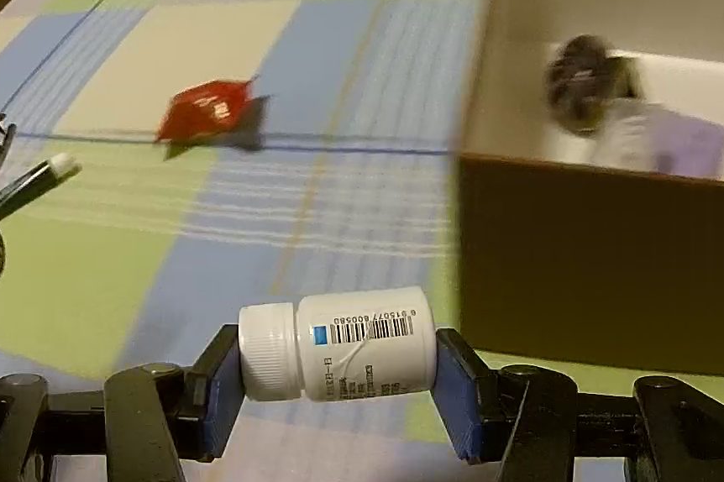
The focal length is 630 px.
If you subtract the horizontal image position of the red snack packet seen at 212,108 from that of the small white plastic bottle seen at 347,343, measured from the left edge, is the result positive? Answer: yes
Suppose the image is rotated so its left edge becomes the top edge. Would the red snack packet seen at 212,108 be above or below the small white plastic bottle seen at 347,343? Answer: above
If paint floods the photo upward from the bottom, does the small white plastic bottle seen at 347,343 stay clear of it longer than the red snack packet seen at 212,108? Answer: no
If someone viewed this photo upside down, would the small white plastic bottle seen at 347,343 look lower than the red snack packet seen at 212,108 to them? Answer: no
